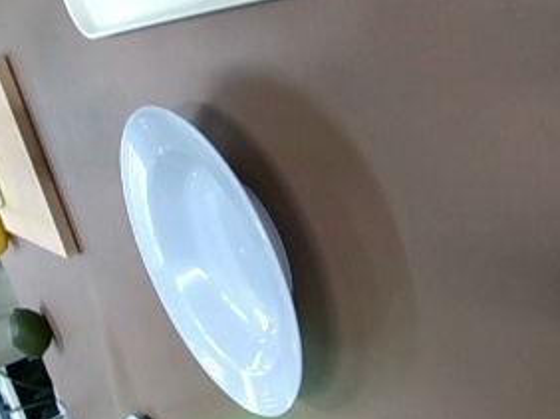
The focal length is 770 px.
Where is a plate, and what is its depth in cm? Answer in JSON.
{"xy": [211, 251], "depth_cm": 55.3}
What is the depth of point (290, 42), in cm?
38.9
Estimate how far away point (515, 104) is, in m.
0.286
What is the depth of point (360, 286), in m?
0.424
